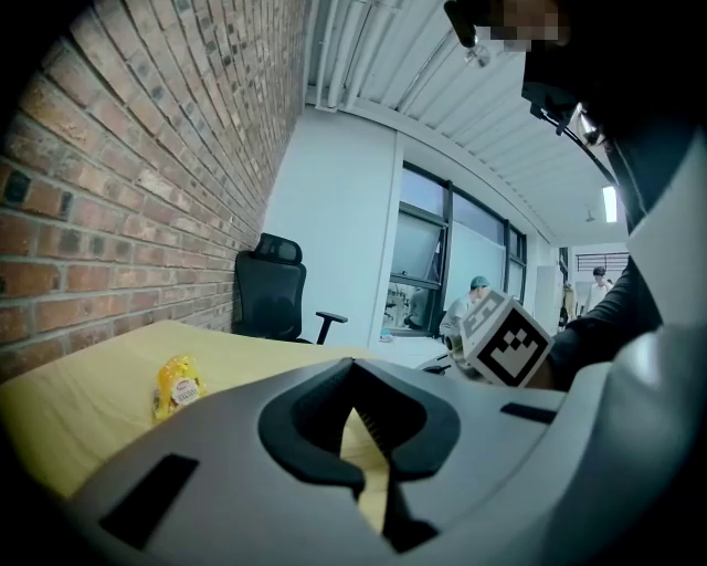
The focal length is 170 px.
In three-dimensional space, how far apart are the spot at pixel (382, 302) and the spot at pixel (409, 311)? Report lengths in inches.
Looks like 29.8 in.

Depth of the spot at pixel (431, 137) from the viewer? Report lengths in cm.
155.9 cm or so.

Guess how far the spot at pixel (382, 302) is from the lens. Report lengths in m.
I'd say 1.491 m.

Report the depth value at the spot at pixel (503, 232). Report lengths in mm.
2570 mm.

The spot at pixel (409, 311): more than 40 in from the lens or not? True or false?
True.

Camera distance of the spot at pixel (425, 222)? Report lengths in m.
2.007 m, roughly.

